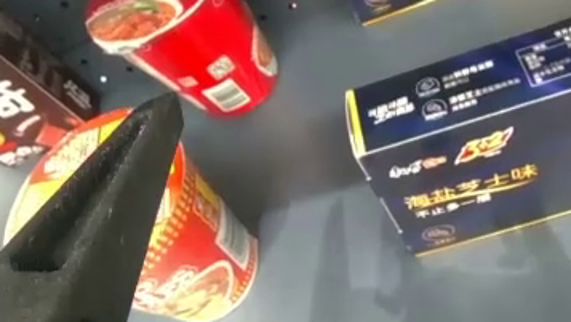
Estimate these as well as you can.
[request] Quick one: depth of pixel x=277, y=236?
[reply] about 32.6 cm
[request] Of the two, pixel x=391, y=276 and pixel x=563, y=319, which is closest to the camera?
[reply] pixel x=563, y=319
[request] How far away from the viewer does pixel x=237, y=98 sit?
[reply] about 37.2 cm
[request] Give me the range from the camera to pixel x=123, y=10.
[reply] about 32.1 cm
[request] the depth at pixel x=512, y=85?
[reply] about 19.0 cm
